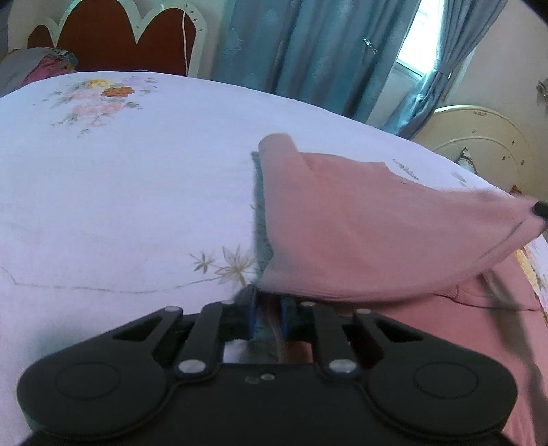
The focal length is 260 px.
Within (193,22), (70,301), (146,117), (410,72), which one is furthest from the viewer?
(410,72)

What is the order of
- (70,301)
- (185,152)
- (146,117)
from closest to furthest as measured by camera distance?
(70,301) → (185,152) → (146,117)

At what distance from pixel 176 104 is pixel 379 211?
0.311 m

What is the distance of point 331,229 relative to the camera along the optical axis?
0.190 metres

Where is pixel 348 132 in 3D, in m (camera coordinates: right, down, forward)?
(0.149, -0.187, 0.433)

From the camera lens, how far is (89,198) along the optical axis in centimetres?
16.3

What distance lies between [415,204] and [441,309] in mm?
149

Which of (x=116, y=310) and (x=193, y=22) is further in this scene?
(x=193, y=22)

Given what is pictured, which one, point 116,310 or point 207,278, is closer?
point 116,310

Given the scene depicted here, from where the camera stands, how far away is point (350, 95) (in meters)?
1.130

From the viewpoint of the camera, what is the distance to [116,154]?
0.209m

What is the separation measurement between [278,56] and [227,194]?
116.9 centimetres

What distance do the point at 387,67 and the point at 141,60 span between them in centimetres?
128.9

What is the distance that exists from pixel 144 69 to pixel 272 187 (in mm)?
1361

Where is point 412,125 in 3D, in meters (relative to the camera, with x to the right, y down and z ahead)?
(0.814, -0.612, 1.182)

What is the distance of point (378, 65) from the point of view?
0.981 m

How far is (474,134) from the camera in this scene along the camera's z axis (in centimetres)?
118.9

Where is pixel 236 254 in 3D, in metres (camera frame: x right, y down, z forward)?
(-0.023, 0.015, 0.174)

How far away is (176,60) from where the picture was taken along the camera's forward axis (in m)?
1.037

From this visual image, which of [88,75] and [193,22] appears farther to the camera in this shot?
[193,22]

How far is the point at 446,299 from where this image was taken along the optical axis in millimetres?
190

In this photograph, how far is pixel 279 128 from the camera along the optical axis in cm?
34.5

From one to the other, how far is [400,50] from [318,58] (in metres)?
0.435
